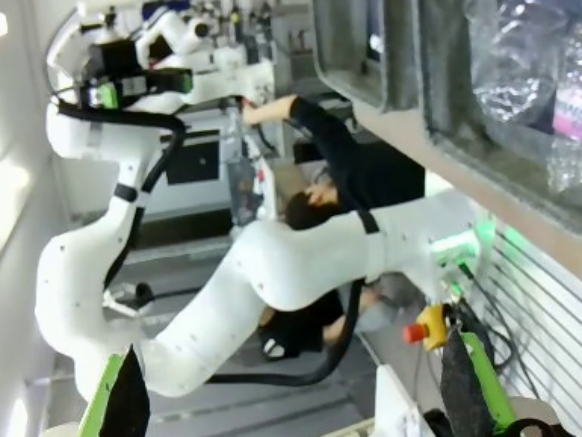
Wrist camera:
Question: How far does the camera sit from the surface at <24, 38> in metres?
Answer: 4.61

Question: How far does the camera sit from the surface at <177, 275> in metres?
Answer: 4.94

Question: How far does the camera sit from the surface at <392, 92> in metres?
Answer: 0.64

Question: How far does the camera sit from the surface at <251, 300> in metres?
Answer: 0.87

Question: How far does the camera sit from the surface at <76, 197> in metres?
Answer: 5.13

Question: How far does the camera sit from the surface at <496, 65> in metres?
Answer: 0.51

